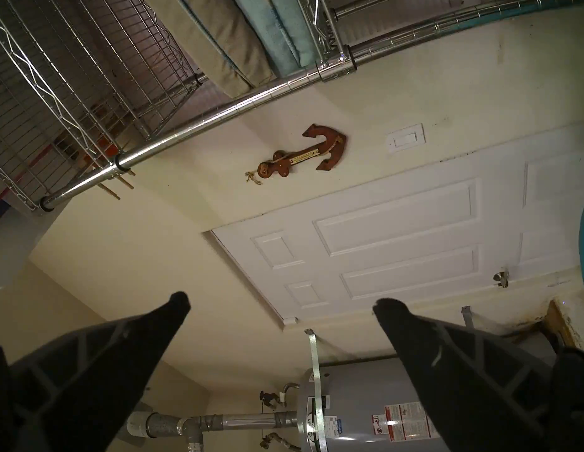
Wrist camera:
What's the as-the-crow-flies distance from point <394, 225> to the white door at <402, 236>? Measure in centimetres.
8

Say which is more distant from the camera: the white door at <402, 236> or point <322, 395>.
point <322, 395>

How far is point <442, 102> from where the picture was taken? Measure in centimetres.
85

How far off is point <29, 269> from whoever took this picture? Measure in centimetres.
151

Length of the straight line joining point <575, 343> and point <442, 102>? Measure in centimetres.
133

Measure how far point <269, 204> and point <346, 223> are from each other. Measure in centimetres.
32

